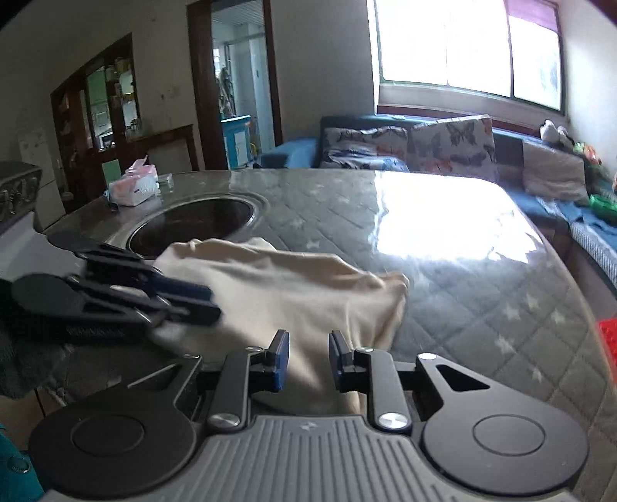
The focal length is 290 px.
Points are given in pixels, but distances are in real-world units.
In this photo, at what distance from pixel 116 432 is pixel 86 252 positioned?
0.616ft

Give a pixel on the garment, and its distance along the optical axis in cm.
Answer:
(293, 294), 24.9 cm

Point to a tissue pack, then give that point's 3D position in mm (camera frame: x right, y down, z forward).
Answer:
(133, 189), at (-427, -188, 589)

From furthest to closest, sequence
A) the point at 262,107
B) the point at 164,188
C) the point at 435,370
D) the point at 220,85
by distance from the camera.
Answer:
the point at 262,107
the point at 220,85
the point at 164,188
the point at 435,370

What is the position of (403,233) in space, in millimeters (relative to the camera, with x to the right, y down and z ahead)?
(130, -46, 377)

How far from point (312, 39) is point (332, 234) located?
7.085 ft

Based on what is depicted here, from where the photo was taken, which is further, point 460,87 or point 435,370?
point 460,87

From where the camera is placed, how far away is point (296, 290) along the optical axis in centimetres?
25.5

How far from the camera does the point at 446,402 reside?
0.188 feet

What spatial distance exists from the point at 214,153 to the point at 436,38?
251.1 centimetres

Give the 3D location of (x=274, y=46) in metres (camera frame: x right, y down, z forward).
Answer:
(-0.275, -1.768, 1.793)

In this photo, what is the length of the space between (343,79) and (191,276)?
2154mm

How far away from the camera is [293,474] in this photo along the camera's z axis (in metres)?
0.040

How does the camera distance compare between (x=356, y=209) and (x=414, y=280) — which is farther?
(x=356, y=209)

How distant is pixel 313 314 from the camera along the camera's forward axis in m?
0.220

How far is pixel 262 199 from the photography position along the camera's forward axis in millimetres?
530

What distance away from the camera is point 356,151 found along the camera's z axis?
183.7cm

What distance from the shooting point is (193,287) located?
0.673 feet

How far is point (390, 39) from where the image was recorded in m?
2.057
